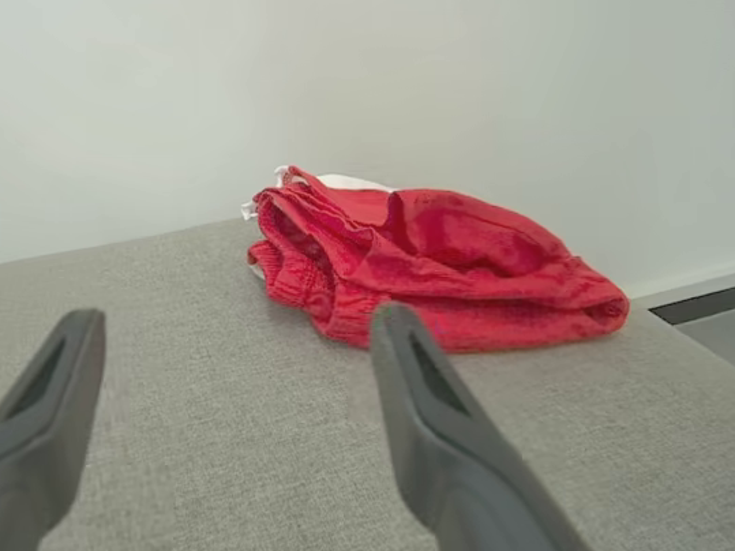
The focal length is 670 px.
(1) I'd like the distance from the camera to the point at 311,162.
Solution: Around 25.4 in.
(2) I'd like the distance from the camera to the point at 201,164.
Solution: Around 23.6 in.
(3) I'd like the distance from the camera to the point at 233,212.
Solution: Around 24.9 in.
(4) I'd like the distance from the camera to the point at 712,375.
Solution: Around 13.0 in.
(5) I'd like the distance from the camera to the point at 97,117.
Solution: Around 21.5 in.
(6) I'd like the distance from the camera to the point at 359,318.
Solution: Around 12.4 in.
